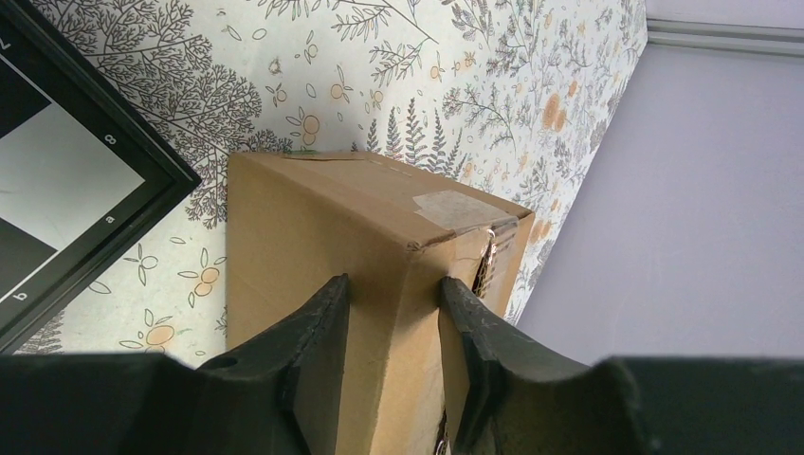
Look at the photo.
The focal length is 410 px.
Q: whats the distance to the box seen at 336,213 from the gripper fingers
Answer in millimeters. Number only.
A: 34
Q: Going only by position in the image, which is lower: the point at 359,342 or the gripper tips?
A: the point at 359,342
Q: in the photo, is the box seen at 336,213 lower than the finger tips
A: no
